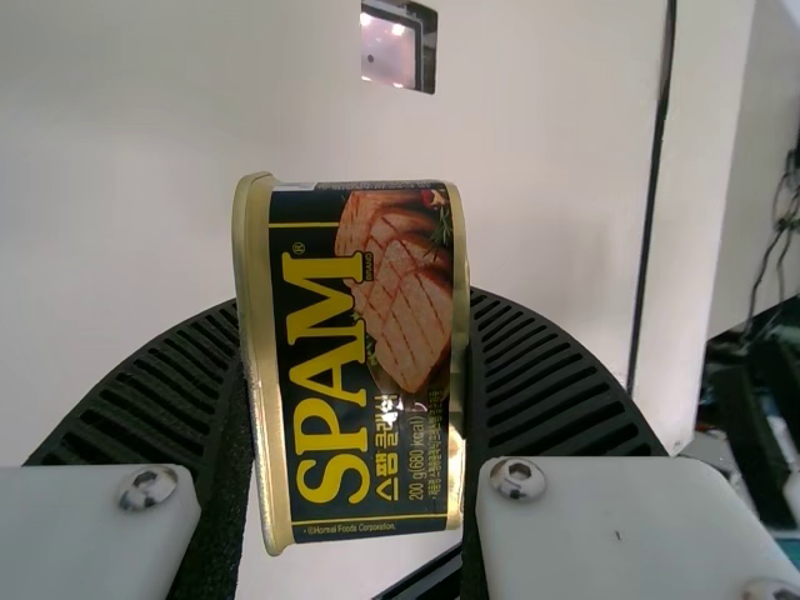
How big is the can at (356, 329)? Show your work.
Actual span: about 8.0 cm
Endpoints: (344, 182), (373, 535)
Apparent span = sqrt((373 - 344)^2 + (535 - 182)^2) = 354 px
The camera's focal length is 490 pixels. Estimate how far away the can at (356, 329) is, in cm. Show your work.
Distance = focal length * actual span / apparent span = 490 * 8.0 / 354 = 11.1 cm
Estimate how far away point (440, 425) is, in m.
0.108
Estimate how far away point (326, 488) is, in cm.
10.8
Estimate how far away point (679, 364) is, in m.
0.743
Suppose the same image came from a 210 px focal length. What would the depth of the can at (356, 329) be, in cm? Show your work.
Distance = focal length * actual span / apparent span = 210 * 8.0 / 354 = 4.7 cm
